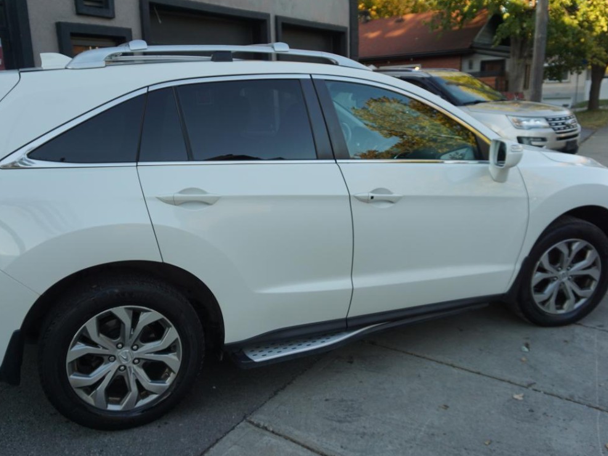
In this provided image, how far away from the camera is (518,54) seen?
2106 centimetres

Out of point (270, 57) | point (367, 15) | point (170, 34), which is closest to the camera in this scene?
point (270, 57)

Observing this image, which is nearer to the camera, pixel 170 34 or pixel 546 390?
pixel 546 390

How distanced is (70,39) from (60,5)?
41cm

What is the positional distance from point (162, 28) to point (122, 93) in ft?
21.0

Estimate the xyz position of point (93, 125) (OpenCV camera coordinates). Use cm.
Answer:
(-101, -49, 270)

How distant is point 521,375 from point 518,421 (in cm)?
53

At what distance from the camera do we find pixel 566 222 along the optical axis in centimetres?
397

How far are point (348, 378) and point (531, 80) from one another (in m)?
12.4

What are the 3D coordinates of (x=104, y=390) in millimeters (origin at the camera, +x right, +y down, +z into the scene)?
(-976, 797, 2758)

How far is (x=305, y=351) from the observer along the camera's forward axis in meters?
3.13

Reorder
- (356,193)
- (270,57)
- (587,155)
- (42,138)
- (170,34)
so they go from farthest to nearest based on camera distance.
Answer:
1. (587,155)
2. (170,34)
3. (270,57)
4. (356,193)
5. (42,138)

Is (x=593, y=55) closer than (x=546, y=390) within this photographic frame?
No

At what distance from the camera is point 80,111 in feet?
8.79

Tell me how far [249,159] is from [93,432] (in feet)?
5.26

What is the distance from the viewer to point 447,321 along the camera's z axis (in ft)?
14.2

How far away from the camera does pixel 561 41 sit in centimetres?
1918

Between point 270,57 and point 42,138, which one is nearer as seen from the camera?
point 42,138

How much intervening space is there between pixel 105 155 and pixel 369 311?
5.57 feet

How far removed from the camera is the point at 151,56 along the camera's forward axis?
3204 millimetres

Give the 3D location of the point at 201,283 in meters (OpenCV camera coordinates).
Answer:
(-0.51, 0.28, 2.86)

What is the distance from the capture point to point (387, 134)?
3.42 metres

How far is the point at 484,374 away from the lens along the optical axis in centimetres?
351
